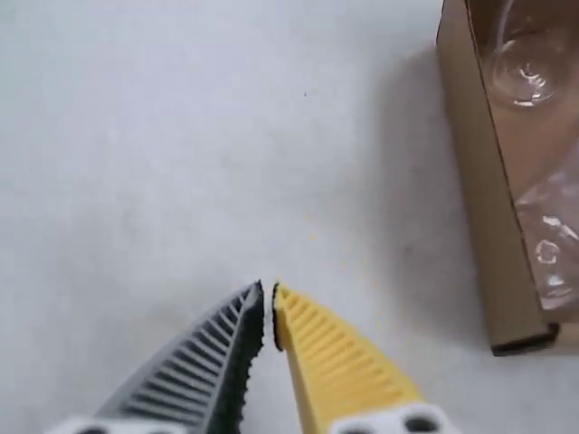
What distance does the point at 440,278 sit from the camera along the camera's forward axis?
16.5cm

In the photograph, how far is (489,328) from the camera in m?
0.155

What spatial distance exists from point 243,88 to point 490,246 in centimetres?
14.2

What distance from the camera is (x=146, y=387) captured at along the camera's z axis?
87mm

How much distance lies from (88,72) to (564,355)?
0.266 meters

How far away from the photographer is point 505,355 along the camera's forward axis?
0.147 m

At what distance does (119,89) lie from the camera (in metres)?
0.226

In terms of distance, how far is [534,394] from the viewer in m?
0.144

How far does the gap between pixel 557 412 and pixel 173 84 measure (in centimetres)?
22.5

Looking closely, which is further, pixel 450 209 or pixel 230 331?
pixel 450 209

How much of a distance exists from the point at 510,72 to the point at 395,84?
53 millimetres

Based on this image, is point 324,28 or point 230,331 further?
point 324,28

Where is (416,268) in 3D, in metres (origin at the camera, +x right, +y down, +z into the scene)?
(0.052, 0.021, 0.167)

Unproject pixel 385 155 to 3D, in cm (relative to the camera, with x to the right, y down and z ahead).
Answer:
(4.4, -2.8, 18.8)

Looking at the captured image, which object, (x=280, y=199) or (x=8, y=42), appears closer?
(x=280, y=199)

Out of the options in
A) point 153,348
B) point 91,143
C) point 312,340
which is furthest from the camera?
point 91,143

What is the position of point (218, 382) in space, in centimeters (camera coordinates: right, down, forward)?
(-1.6, 3.6, 9.0)

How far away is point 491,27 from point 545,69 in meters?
0.032

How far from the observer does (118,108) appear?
0.221 metres

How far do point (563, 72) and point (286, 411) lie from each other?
19.1 centimetres

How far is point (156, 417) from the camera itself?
8.1cm

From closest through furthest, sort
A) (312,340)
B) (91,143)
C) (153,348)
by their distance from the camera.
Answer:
(312,340), (153,348), (91,143)

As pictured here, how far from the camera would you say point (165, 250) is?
18.3cm
